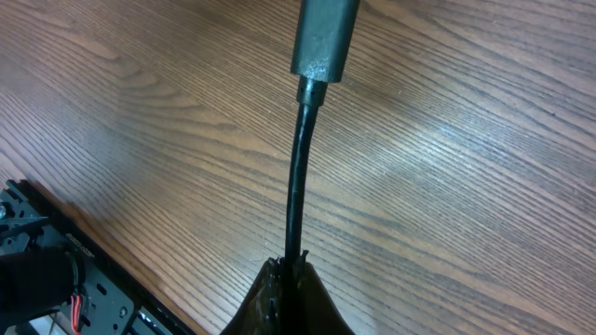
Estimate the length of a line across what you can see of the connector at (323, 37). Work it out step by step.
Physical span ≈ 1.3 cm
Edge pixels: (296, 33), (349, 42)
Span in pixels = √((349 - 296)² + (42 - 33)²) = 54 px
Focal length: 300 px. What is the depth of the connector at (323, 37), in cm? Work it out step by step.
Depth = focal length · physical span / span in pixels = 300 · 1.3 / 54 = 7.2 cm
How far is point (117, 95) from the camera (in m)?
0.353
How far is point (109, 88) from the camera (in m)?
0.358
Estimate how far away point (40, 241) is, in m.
0.344
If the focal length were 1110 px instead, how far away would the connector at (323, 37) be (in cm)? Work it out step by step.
Depth = focal length · physical span / span in pixels = 1110 · 1.3 / 54 = 26.7 cm
